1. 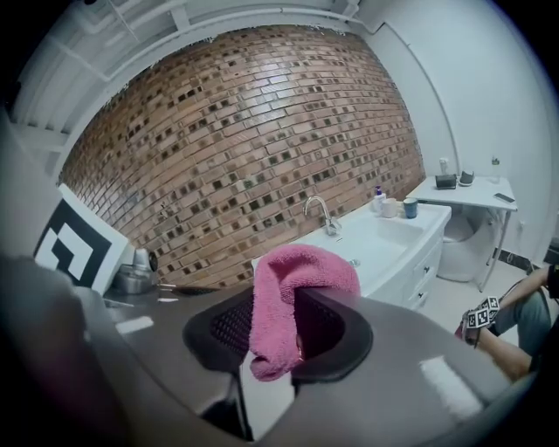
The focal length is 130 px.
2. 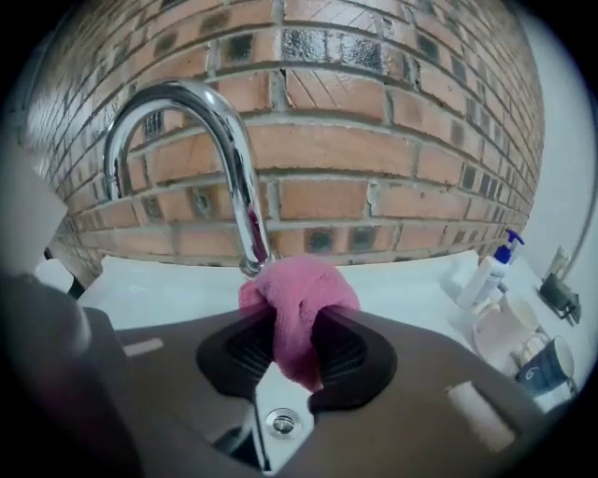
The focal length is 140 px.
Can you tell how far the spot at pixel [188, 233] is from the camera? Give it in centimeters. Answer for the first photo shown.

About 65.8 centimeters.

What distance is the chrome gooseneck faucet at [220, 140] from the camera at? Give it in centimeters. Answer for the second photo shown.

About 6.8 centimeters.

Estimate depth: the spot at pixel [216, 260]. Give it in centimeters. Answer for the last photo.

About 20.8 centimeters.

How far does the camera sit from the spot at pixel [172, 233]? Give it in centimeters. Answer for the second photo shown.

About 18.1 centimeters.

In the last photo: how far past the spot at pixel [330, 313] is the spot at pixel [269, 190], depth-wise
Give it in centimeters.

About 7.8 centimeters.

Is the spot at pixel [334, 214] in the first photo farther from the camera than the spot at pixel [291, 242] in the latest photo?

Yep.

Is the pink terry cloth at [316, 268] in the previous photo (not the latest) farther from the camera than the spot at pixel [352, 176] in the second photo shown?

Nope.

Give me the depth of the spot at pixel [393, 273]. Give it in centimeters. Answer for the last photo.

About 21.9 centimeters.

